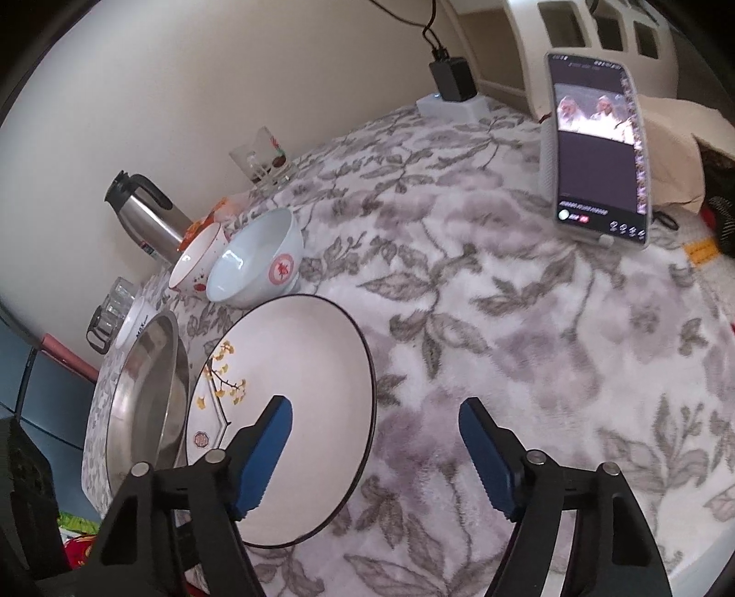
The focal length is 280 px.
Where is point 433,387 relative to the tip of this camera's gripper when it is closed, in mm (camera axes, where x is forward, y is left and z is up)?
(28, -34, 0)

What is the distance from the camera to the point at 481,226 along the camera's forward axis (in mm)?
199

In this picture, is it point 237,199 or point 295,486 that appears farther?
point 237,199

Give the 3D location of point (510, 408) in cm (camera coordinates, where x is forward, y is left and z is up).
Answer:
(13.1, -7.2, -4.4)

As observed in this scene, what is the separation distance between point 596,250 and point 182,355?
0.343 meters

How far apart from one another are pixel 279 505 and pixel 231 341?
14.5 centimetres

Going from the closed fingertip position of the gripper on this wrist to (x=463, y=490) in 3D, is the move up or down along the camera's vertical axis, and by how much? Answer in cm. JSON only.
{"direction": "down", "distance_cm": 4.8}

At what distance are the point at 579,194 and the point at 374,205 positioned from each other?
195 millimetres

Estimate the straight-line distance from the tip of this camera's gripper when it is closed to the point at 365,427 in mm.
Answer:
24

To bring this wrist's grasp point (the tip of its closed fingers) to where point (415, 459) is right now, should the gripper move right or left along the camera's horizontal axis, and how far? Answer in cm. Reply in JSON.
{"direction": "right", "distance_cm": 2.2}

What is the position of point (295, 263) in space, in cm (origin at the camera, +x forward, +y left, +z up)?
(23.6, 6.7, 5.2)

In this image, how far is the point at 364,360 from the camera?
0.157m

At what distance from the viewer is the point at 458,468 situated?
0.128 metres

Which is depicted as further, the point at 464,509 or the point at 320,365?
the point at 320,365

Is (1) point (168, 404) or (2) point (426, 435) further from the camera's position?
(1) point (168, 404)

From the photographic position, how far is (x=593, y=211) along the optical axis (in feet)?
0.443

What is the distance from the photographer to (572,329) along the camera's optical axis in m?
0.133

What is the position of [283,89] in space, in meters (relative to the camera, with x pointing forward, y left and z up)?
(0.402, 0.179, 0.472)

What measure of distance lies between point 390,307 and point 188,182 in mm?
652

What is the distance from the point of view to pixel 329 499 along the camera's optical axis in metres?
0.132

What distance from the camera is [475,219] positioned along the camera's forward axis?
0.670 ft

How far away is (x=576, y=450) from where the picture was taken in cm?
10.3

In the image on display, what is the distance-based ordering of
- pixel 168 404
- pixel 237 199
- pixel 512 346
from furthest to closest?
pixel 237 199, pixel 168 404, pixel 512 346

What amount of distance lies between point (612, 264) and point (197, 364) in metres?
0.407

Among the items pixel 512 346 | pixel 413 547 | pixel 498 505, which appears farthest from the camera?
pixel 512 346

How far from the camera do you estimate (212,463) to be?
6.7 centimetres

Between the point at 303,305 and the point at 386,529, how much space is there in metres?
0.162
